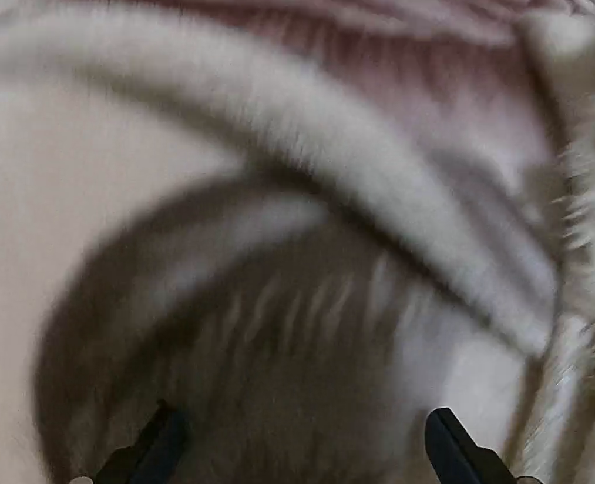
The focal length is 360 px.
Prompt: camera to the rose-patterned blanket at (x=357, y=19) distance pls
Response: 5.7 inches

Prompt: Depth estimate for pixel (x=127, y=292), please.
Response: 4.3 inches

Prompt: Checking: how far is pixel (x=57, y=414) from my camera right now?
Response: 3.7 inches

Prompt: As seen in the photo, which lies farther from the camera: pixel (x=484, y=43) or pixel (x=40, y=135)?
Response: pixel (x=484, y=43)

